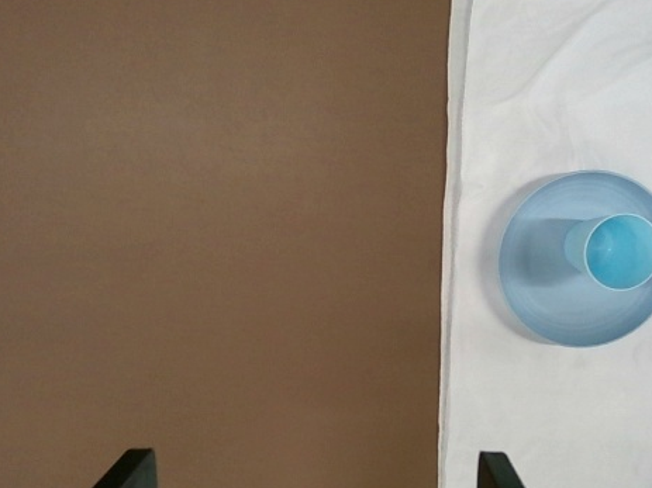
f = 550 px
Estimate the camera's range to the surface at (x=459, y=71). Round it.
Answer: About 24 in
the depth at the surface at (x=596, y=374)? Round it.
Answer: About 24 in
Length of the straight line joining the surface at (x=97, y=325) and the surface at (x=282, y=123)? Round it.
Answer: About 12 in
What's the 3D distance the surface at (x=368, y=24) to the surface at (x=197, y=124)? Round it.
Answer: About 8 in
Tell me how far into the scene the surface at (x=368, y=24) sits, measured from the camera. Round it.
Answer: About 24 in
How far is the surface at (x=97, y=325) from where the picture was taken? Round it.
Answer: About 25 in
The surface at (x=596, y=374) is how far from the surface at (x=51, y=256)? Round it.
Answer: About 25 in
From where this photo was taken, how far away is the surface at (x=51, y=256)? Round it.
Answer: About 25 in
